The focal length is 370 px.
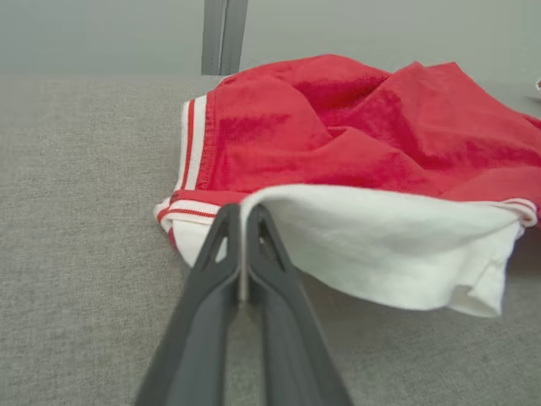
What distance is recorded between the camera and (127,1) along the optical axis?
56.3 cm

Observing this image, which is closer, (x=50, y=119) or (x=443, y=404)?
(x=443, y=404)

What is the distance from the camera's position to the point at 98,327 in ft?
0.505

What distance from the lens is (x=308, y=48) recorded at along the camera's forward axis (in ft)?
2.363

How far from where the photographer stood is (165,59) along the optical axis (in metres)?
0.644

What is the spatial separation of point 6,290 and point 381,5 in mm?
774

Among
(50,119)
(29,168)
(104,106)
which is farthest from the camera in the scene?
(104,106)

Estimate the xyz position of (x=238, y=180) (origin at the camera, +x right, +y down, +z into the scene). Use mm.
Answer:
(-19, -13, 210)

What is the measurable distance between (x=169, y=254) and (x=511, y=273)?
20.0 cm

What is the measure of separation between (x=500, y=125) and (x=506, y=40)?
0.735m

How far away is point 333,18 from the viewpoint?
2.296ft

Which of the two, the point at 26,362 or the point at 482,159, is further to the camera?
the point at 482,159

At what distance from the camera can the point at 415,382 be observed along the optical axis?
17.0 centimetres

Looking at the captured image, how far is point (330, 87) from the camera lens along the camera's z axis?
0.280m

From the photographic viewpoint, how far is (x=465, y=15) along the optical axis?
79.0cm

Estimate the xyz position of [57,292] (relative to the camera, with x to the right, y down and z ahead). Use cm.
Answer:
(-9.9, 4.2, 16.1)

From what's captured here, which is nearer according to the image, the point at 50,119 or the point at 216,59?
the point at 50,119

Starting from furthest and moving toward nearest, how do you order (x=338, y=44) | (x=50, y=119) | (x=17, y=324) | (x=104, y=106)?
(x=338, y=44) → (x=104, y=106) → (x=50, y=119) → (x=17, y=324)

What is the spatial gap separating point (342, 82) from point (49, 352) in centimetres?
25.4

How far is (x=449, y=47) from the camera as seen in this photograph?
0.830m

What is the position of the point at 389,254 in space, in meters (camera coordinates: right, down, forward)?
(0.040, 0.017, 0.130)

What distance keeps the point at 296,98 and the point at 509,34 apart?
0.859m

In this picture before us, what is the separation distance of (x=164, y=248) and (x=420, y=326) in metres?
0.135
